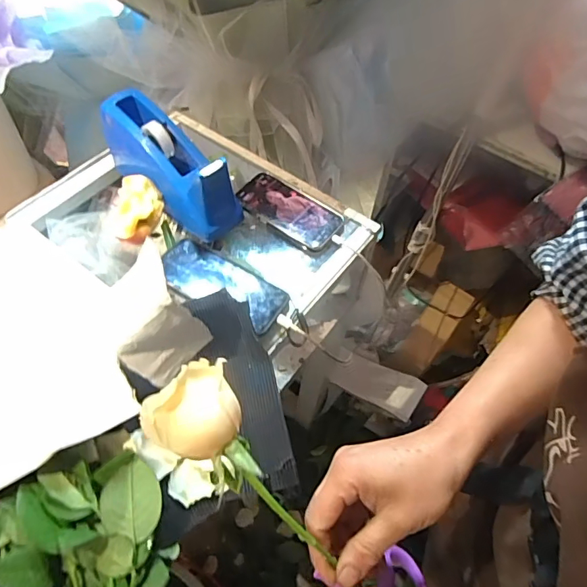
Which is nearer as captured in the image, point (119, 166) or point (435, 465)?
point (435, 465)

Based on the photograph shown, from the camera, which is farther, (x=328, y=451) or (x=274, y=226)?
(x=328, y=451)

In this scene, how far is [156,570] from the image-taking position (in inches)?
15.16

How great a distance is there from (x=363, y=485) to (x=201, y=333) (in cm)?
22.0

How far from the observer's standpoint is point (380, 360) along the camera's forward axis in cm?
110.4

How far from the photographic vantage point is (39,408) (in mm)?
423

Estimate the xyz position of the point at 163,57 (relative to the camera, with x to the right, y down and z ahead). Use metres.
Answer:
(-0.221, -0.401, 0.773)

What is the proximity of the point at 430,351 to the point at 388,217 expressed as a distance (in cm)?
35.1

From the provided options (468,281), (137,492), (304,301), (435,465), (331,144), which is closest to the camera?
(435,465)

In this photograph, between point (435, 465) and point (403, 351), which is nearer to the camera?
point (435, 465)

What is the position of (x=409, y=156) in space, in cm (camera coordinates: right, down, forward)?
(24.9, -29.4, 97.5)

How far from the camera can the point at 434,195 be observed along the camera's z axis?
2.877 feet

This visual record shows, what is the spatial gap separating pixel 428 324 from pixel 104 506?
852 millimetres

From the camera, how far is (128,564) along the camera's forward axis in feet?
1.212

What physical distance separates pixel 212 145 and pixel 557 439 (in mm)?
607

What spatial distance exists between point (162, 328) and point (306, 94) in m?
0.529

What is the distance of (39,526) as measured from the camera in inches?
14.31

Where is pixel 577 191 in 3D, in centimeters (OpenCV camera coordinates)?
(45.9, -16.4, 73.4)

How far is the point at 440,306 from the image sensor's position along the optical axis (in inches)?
41.73

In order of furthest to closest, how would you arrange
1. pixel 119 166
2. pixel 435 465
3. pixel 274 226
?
pixel 119 166 → pixel 274 226 → pixel 435 465

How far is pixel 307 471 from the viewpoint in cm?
111.0

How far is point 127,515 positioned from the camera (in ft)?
1.256

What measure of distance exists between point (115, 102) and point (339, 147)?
53.7 centimetres
